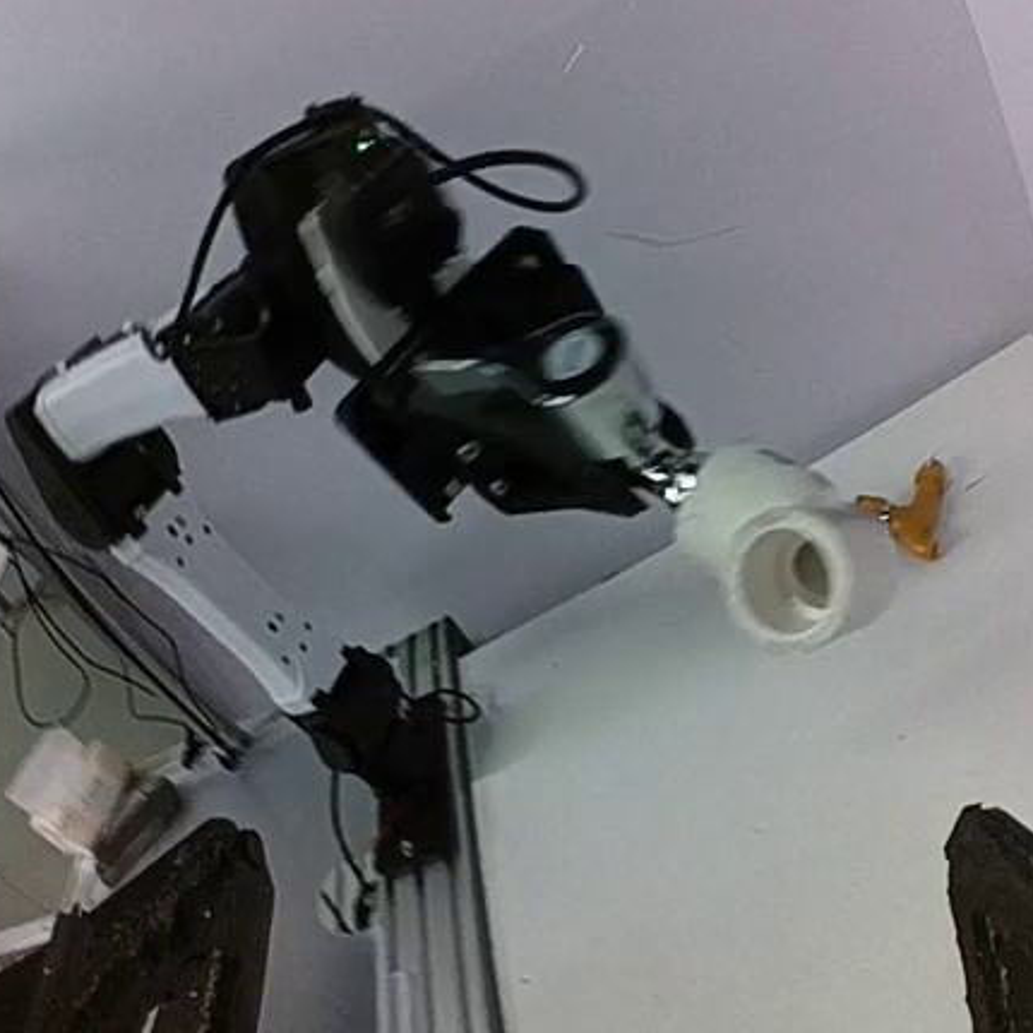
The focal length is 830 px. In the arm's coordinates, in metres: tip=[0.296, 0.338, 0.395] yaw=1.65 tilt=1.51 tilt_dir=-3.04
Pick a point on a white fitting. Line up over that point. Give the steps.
White fitting: pixel (798, 558)
Spot straight below the gripper: below the picture
Gap right in the picture ~ 0.028 m
Gap up in the picture ~ 0.100 m
Picture right, in the arm's axes = (cos(yaw), sin(yaw)) = (cos(1.65), sin(1.65)) = (-0.079, 0.997)
Picture up, in the arm's axes = (-sin(yaw), cos(yaw)) = (-0.997, -0.079)
Move = gap right * picture right + gap up * picture up = 0.028 * (-0.079, 0.997) + 0.100 * (-0.997, -0.079) = (-0.102, 0.020) m
Target = tip + move = (0.296, 0.338) + (-0.102, 0.020) = (0.194, 0.358) m
Length of the move = sqrt((-0.102)**2 + 0.020**2) = 0.104 m
Lined up already (within 0.02 m)? 0.104 >= 0.02, so no
